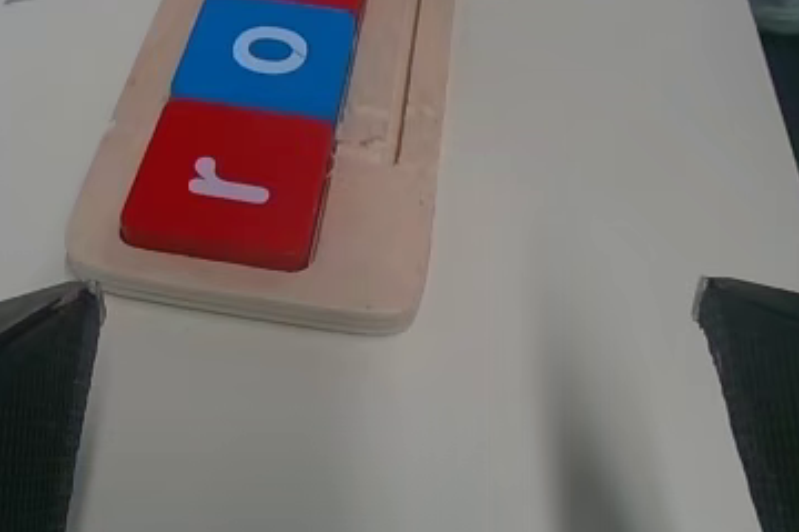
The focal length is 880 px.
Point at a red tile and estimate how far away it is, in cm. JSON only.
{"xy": [229, 187], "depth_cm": 16.3}
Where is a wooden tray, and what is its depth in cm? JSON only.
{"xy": [362, 282], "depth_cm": 16.0}
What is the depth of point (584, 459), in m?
0.145
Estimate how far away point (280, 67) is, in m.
0.183
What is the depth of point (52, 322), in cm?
8.8
